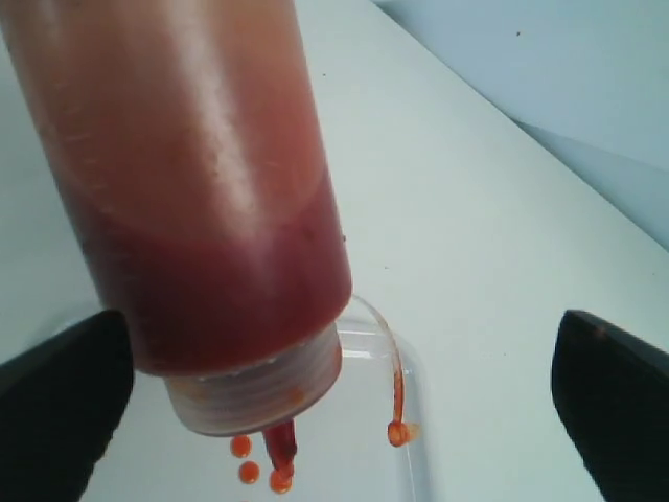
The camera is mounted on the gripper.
Which way should the end effector shift to line up with the bottle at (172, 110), left or right?
left

For this image, determine the depth of the bottle.
roughly 103 millimeters

